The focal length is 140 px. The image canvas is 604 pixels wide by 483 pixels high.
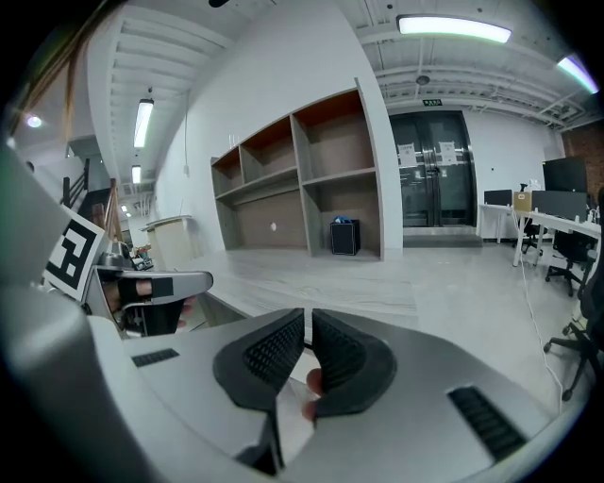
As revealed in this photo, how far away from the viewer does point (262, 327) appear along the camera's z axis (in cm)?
7.3

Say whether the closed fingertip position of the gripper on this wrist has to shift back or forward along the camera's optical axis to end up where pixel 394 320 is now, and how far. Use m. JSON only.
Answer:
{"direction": "forward", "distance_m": 0.077}

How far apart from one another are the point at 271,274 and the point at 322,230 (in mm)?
291

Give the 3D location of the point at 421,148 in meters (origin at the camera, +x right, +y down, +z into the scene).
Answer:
(2.203, -1.751, 1.981)

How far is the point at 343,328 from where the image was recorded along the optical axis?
0.246 feet

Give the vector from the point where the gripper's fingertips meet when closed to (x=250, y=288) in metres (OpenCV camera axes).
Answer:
(-0.137, 0.073, 0.243)

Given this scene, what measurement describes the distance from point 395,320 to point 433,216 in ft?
10.31

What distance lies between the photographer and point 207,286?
0.14 metres

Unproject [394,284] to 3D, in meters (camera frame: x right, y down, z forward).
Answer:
(0.197, 0.097, 0.277)

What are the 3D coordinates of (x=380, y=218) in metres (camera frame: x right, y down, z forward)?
(0.218, -0.064, 0.382)

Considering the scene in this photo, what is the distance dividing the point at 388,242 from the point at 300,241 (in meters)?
0.39

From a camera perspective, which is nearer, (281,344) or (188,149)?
(281,344)

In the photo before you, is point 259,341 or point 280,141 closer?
point 259,341

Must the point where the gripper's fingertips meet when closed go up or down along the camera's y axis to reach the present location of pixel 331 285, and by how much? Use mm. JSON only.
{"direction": "down", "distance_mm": 52}

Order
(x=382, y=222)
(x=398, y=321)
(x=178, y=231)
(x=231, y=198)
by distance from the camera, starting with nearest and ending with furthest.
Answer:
(x=398, y=321) → (x=382, y=222) → (x=231, y=198) → (x=178, y=231)

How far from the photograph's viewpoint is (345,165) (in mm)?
491

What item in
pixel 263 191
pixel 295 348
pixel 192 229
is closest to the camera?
pixel 295 348

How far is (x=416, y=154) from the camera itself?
6.770 feet

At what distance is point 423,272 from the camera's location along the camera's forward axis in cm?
29.7

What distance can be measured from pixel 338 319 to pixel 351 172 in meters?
0.40

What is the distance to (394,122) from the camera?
2.07 metres

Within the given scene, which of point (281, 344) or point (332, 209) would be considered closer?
point (281, 344)

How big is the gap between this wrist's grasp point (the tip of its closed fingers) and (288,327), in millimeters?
21

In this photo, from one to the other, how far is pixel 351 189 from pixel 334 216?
0.423 ft

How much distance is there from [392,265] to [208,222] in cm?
141.6

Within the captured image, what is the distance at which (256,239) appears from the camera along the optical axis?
33.36 inches

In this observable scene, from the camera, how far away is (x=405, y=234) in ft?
8.02
